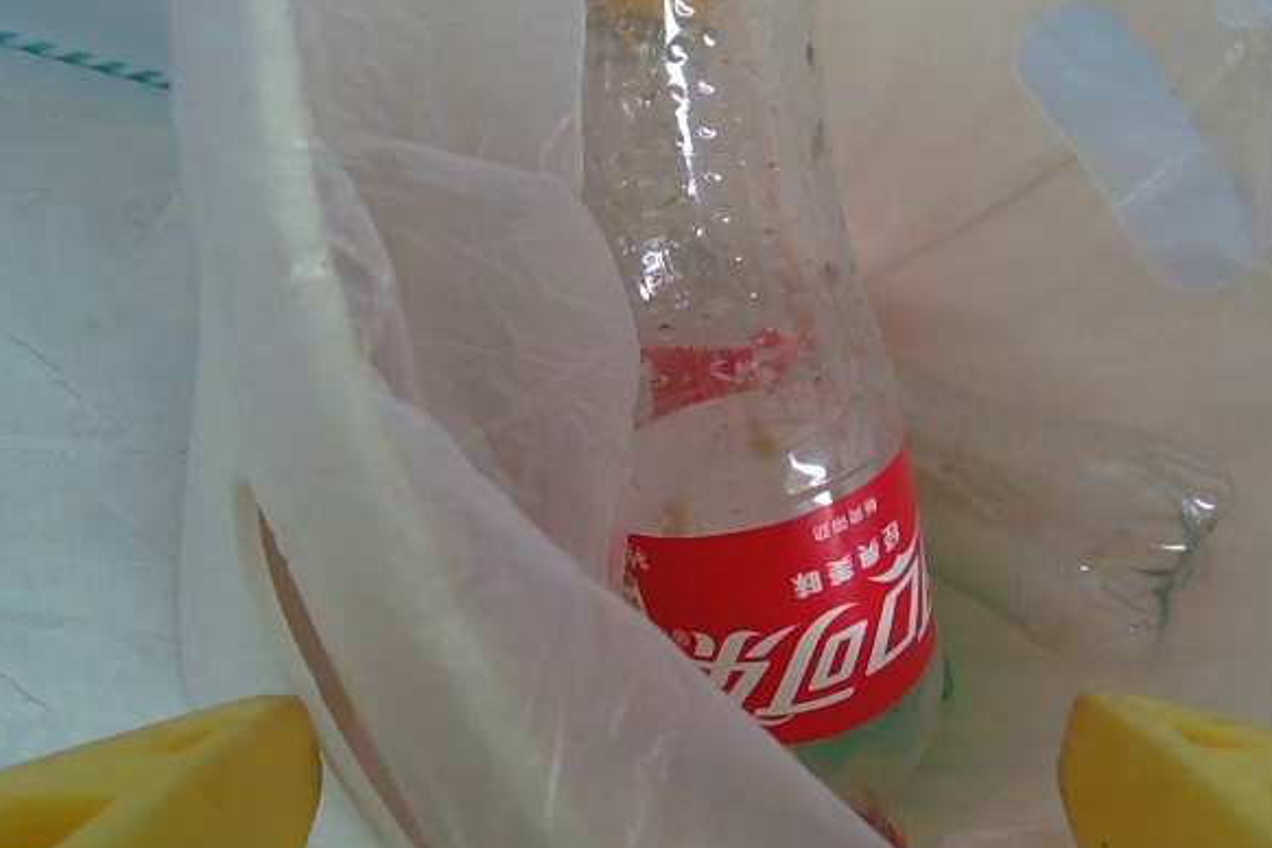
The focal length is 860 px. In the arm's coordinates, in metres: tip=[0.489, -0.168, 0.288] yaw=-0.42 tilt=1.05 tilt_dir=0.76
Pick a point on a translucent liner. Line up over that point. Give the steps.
Translucent liner: at (475, 613)
Going straight down, the gripper lands at: (687, 742)
Gap right in the image: about -0.029 m
Gap up in the image: about 0.008 m
Image right, in the arm's axes = (cos(yaw), sin(yaw)) = (cos(-0.42), sin(-0.42)) = (0.913, -0.408)
Image up, in the arm's axes = (-sin(yaw), cos(yaw)) = (0.408, 0.913)
Move = gap right * image right + gap up * image up = -0.029 * (0.913, -0.408) + 0.008 * (0.408, 0.913) = (-0.023, 0.019) m
New position = tip + move = (0.489, -0.168) + (-0.023, 0.019) = (0.466, -0.149) m
Distance to move = sqrt((-0.023)^2 + 0.019^2) = 0.030 m
Lined up before moving (within 0.02 m)? 0.030 >= 0.02, so no
